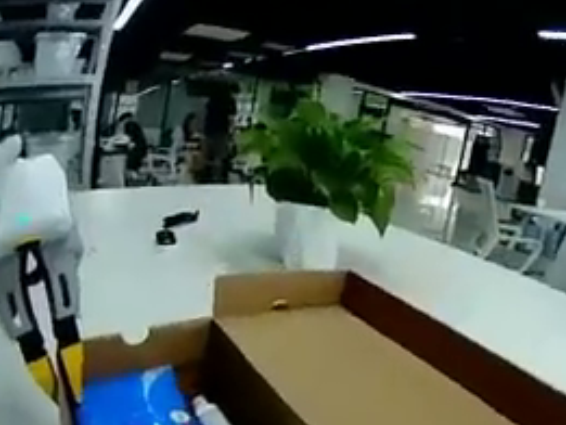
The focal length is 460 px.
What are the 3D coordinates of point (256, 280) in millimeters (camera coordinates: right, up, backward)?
(-27, -67, -459)

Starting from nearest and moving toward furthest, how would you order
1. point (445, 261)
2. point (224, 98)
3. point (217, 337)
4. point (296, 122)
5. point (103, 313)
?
1. point (217, 337)
2. point (103, 313)
3. point (296, 122)
4. point (445, 261)
5. point (224, 98)

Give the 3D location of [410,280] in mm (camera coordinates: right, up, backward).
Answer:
(301, -160, -1033)

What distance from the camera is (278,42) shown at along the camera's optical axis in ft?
17.737

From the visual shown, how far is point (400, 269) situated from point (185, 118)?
5.128m

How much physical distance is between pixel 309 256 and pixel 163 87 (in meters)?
5.321

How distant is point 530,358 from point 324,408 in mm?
476

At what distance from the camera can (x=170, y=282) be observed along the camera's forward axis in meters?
0.899

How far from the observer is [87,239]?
4.210ft

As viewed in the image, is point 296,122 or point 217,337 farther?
point 296,122

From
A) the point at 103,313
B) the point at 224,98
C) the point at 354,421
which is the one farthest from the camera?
the point at 224,98

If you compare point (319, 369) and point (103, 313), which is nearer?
point (319, 369)

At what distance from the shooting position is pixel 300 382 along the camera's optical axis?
338 mm

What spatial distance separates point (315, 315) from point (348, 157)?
0.449 metres

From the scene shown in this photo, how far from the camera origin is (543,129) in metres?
4.961

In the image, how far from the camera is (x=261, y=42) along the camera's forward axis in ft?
17.807

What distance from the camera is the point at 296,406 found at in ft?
0.990

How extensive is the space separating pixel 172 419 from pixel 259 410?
73mm

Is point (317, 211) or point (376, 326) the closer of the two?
point (376, 326)

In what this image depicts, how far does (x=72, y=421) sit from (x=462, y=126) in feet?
18.593

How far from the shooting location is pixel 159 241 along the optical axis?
1.238m

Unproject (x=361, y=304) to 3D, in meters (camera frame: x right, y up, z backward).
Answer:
(0.083, -0.098, -0.474)

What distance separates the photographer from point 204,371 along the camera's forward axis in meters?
0.412
